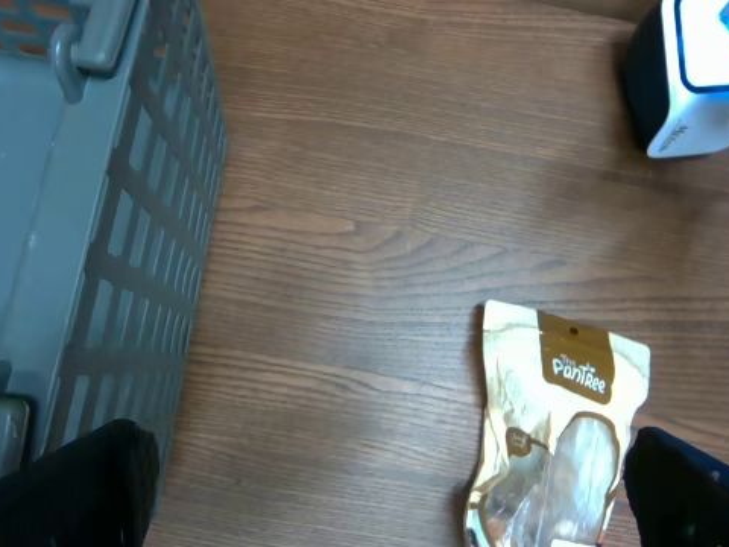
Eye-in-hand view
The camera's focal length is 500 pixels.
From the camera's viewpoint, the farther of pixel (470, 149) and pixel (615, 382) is pixel (470, 149).
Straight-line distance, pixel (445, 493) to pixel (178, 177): 11.8 inches.
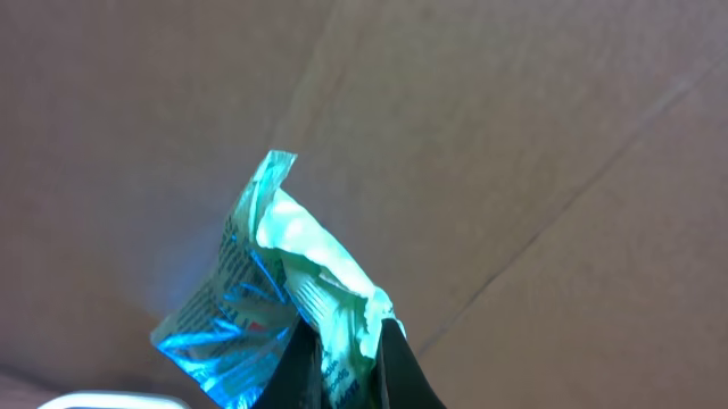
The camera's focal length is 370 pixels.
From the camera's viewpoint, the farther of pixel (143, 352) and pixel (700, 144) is pixel (143, 352).
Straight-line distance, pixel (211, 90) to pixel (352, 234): 4.0 inches.
